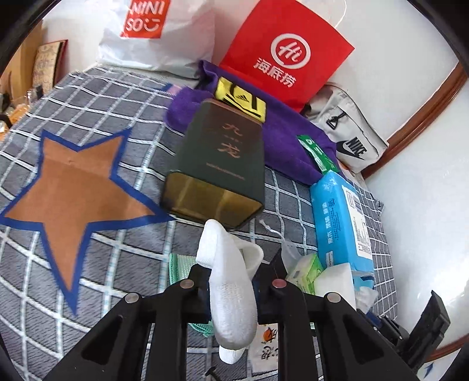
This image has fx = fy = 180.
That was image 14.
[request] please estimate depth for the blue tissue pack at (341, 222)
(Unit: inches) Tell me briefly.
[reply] About 8.1 inches.
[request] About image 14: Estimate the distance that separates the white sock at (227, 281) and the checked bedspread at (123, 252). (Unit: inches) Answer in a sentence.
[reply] The distance is about 4.1 inches.
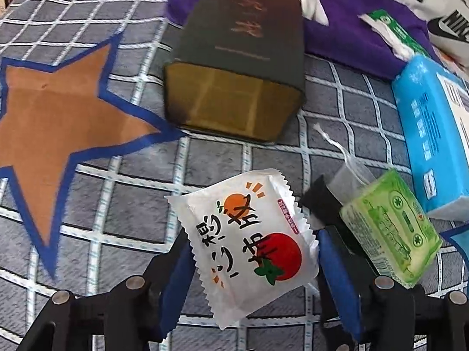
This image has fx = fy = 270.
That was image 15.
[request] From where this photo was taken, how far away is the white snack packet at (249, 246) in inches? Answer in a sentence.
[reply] It's 4.4 inches away.
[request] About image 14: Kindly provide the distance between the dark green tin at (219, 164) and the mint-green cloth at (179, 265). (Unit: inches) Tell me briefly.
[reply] Somewhere around 3.5 inches.
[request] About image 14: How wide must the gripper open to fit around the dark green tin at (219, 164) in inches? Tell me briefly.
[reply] The dark green tin at (219, 164): about 2.9 inches.
